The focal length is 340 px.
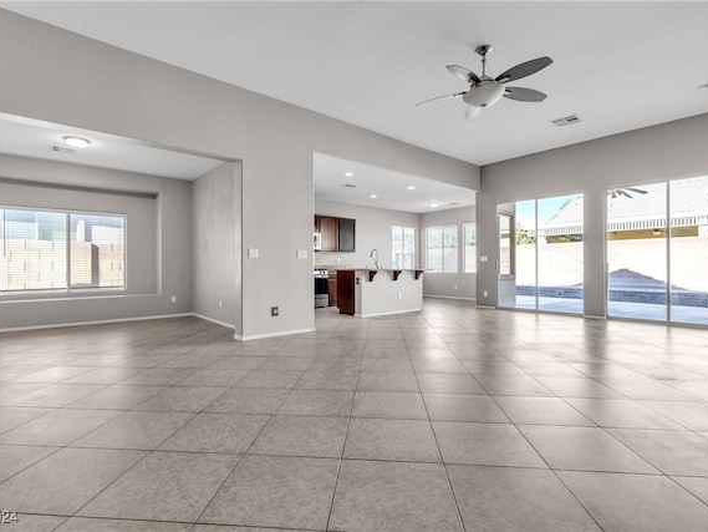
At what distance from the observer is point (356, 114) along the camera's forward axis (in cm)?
523

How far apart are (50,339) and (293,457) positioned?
509 cm

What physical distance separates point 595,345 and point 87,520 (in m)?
5.22

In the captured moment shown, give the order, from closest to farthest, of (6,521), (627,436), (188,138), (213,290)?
1. (6,521)
2. (627,436)
3. (188,138)
4. (213,290)

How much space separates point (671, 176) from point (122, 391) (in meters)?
8.34

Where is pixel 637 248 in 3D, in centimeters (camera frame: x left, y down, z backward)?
(-518, -32, -628)

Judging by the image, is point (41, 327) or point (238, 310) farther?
point (41, 327)

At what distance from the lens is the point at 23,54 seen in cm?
303

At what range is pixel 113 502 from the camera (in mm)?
1434

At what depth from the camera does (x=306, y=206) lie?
5.14 m

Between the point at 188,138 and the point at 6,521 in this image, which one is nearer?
the point at 6,521

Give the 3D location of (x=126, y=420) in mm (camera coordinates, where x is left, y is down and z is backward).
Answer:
(1541, 1042, -2231)

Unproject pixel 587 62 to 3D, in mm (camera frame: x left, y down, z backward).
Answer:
(-2756, -2396, -4040)

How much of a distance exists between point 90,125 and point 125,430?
9.93ft

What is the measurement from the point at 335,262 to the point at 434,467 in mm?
8665

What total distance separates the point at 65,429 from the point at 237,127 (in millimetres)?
3703

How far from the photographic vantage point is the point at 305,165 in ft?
16.7

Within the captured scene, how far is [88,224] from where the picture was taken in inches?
259

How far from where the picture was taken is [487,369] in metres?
3.40

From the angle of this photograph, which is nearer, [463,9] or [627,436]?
[627,436]

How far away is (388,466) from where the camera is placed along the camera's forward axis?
173 cm

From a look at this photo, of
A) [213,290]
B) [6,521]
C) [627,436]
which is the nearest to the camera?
[6,521]

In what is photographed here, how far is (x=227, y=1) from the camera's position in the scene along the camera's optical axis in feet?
9.83
